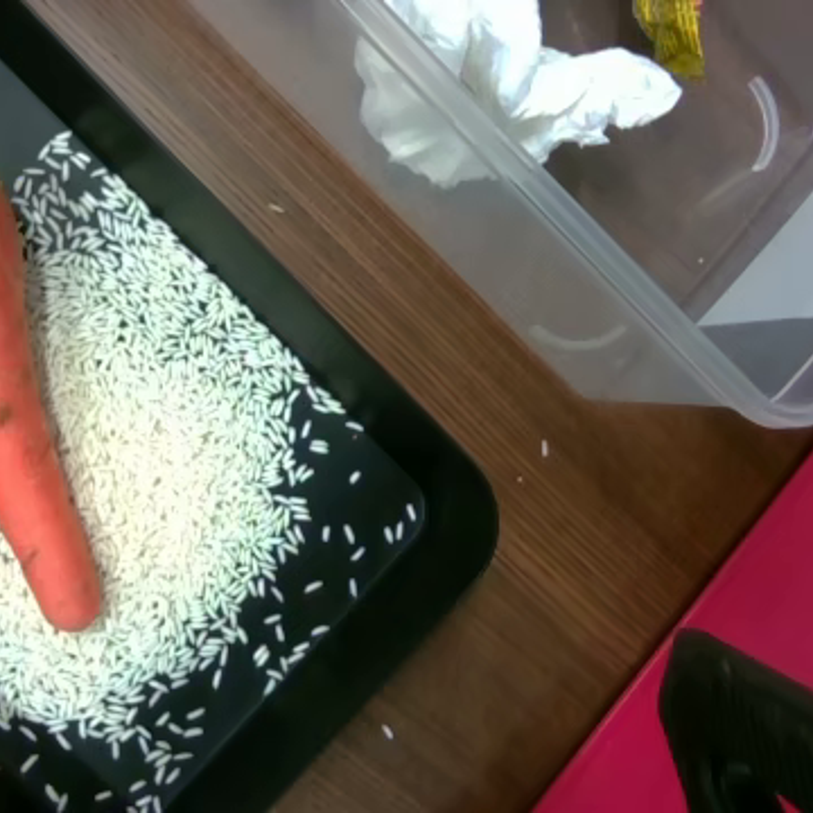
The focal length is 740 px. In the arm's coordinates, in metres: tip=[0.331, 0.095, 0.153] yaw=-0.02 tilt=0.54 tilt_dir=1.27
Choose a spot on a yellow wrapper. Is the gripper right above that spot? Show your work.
Yellow wrapper: pixel (669, 48)
Going straight down, the gripper lands at: (233, 533)
Gap right in the image ≈ 0.151 m
Gap up in the image ≈ 0.174 m
Image right, in the arm's axes = (cos(yaw), sin(yaw)) = (cos(-0.02), sin(-0.02)) = (1.000, -0.020)
Image up, in the arm's axes = (-sin(yaw), cos(yaw)) = (0.020, 1.000)
Move = gap right * image right + gap up * image up = 0.151 * (1.000, -0.020) + 0.174 * (0.020, 1.000) = (0.154, 0.171) m
Goal = tip + move = (0.331, 0.095) + (0.154, 0.171) = (0.485, 0.266) m
Length of the move = sqrt(0.154^2 + 0.171^2) = 0.230 m
Lined up (within 0.02 m)? 0.230 >= 0.02, so no
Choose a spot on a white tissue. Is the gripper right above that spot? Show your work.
White tissue: pixel (549, 93)
Going straight down, the gripper lands at: (233, 533)
Gap right in the image ≈ 0.098 m
Gap up in the image ≈ 0.146 m
Image right, in the arm's axes = (cos(yaw), sin(yaw)) = (cos(-0.02), sin(-0.02)) = (1.000, -0.020)
Image up, in the arm's axes = (-sin(yaw), cos(yaw)) = (0.020, 1.000)
Move = gap right * image right + gap up * image up = 0.098 * (1.000, -0.020) + 0.146 * (0.020, 1.000) = (0.101, 0.144) m
Goal = tip + move = (0.331, 0.095) + (0.101, 0.144) = (0.432, 0.239) m
Length of the move = sqrt(0.101^2 + 0.144^2) = 0.176 m
Lined up (within 0.02 m)? 0.176 >= 0.02, so no
